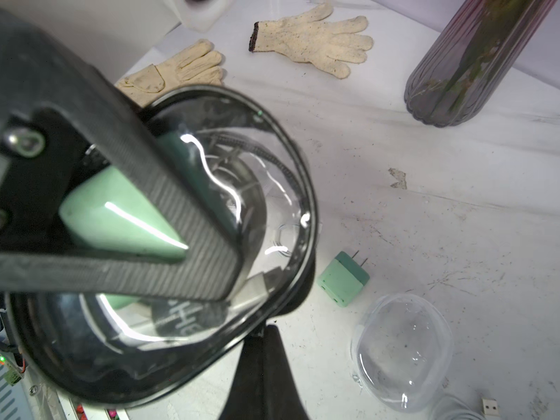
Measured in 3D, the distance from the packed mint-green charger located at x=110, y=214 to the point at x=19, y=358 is 14.8 in.
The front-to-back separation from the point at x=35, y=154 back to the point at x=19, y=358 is 8.2 in.
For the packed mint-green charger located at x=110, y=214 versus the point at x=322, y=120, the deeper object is the point at x=322, y=120.
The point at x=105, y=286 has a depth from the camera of 2.3 in.
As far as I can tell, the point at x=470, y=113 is 13.8 in from the camera.
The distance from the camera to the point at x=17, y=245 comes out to 2.3 in.
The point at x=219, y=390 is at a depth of 10.3 in.
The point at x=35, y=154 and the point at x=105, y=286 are 1.5 in apart.
